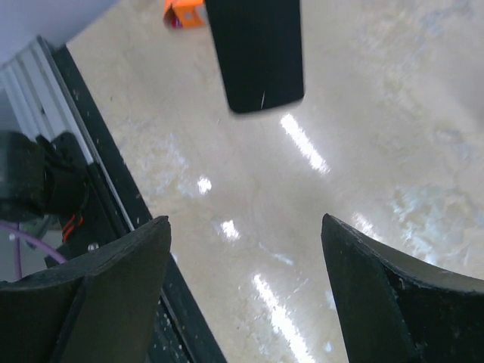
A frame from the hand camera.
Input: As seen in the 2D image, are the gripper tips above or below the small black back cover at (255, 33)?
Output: below
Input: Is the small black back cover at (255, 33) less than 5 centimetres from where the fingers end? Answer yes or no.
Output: no
